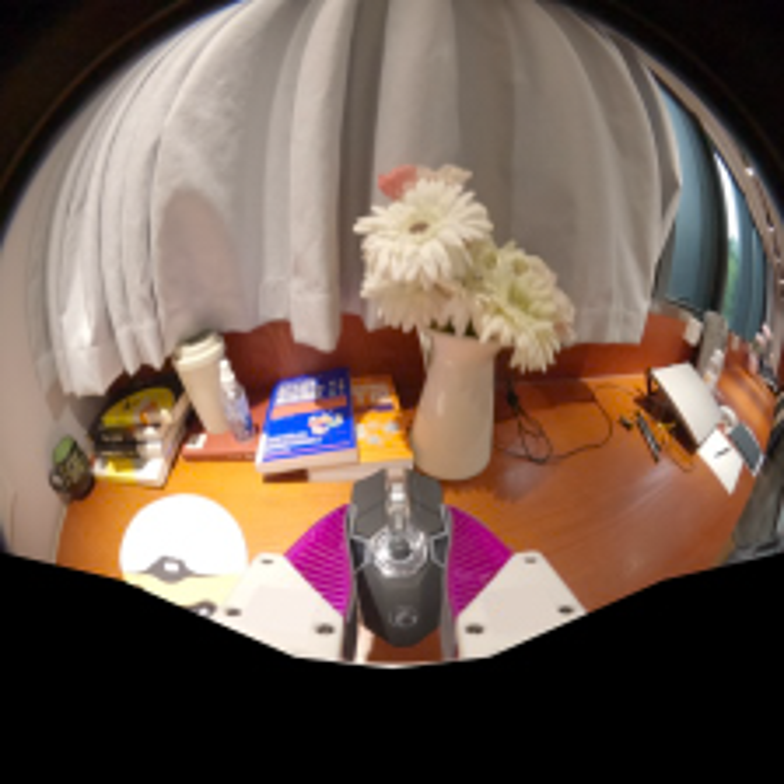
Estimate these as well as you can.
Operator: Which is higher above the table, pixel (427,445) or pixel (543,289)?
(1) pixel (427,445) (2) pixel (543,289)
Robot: 2
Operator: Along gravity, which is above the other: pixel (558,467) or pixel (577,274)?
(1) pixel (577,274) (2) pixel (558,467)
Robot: 1
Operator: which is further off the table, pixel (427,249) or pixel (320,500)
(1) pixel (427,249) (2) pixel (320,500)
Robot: 1
